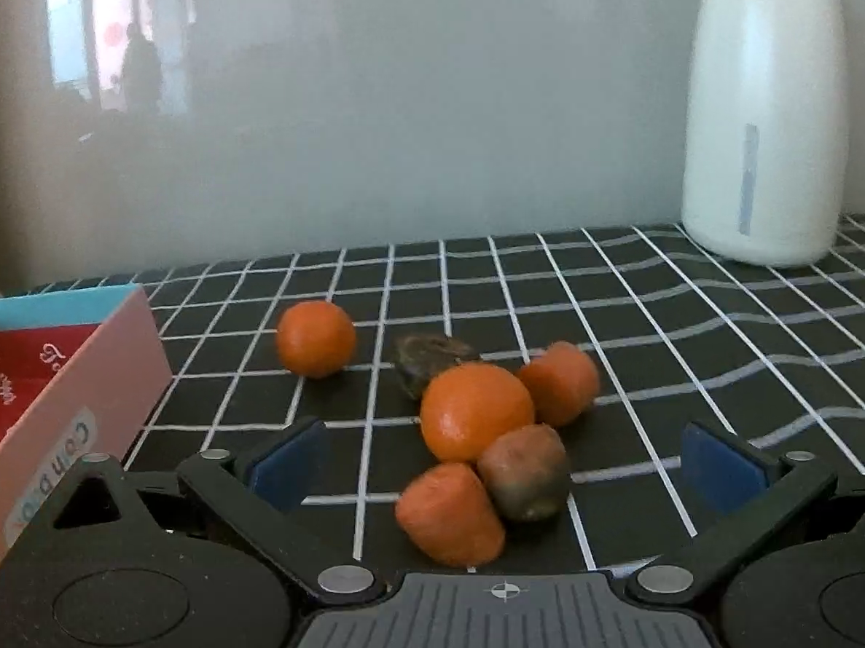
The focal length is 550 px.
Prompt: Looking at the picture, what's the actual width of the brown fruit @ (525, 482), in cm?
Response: That'd be about 2.9 centimetres.

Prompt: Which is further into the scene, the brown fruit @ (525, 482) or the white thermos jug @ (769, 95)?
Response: Probably the white thermos jug.

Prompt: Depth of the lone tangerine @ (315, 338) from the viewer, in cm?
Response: Close to 24.8 centimetres.

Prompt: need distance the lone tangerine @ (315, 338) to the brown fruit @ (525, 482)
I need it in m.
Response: About 0.131 metres, straight-line.

